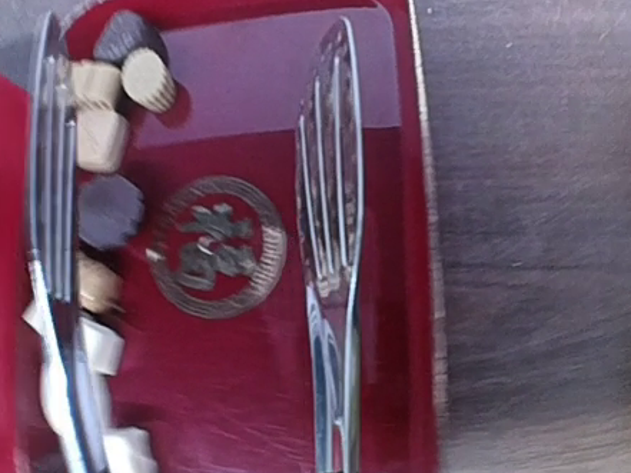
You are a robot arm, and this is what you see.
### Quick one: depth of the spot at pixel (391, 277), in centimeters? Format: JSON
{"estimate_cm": 17}

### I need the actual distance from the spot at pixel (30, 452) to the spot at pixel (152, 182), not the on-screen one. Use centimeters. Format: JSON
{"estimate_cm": 13}

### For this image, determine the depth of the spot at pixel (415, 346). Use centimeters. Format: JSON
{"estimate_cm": 17}

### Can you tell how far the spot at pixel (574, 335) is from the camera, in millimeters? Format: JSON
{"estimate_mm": 161}

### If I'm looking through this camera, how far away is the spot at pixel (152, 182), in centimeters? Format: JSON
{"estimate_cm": 20}

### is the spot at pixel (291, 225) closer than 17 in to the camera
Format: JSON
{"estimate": true}

